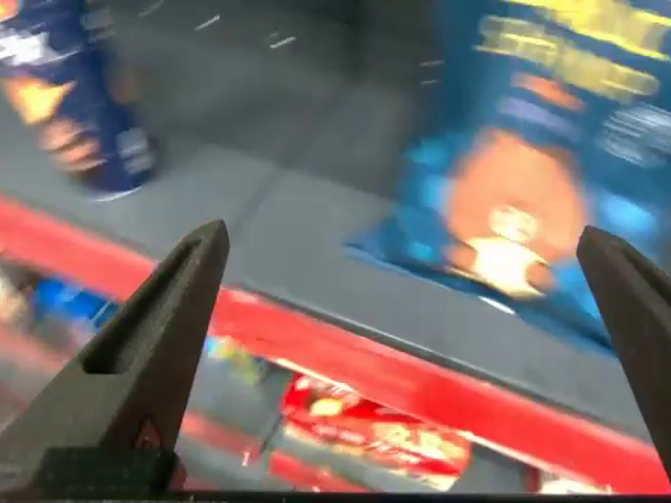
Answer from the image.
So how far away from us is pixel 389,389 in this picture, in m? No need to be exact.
0.29 m.
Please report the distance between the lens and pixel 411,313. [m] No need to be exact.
0.29 m.
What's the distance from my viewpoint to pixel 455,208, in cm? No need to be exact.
25 cm.
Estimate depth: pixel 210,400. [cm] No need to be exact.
67 cm.
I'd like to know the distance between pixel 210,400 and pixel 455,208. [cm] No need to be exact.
54 cm.
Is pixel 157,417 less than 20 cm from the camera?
Yes.
